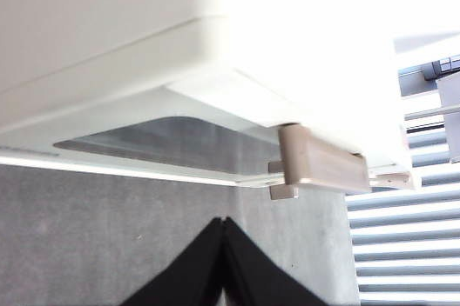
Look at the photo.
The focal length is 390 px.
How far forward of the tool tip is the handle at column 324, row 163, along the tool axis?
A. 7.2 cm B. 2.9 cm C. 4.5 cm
A.
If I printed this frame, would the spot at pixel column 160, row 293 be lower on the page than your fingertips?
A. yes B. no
A.
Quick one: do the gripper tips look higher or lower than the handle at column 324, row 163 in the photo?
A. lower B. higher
A.
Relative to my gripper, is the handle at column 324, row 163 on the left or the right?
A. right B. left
A.
